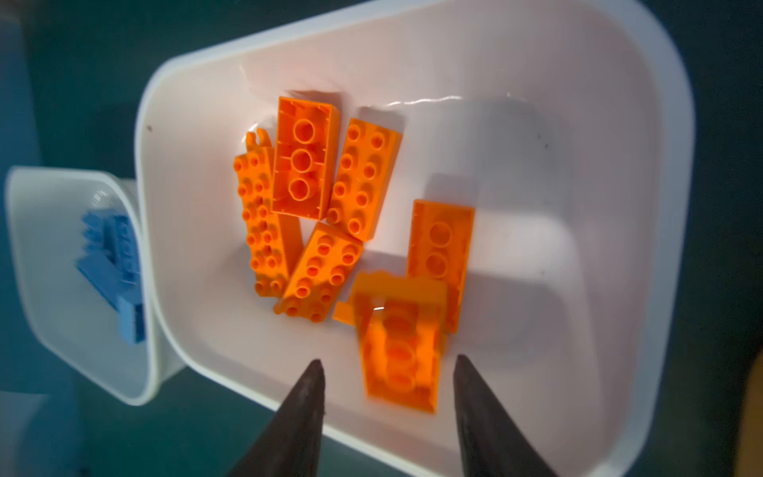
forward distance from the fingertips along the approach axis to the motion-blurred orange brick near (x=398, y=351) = 23 millimetres
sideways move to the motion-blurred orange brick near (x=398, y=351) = right by 8 millimetres
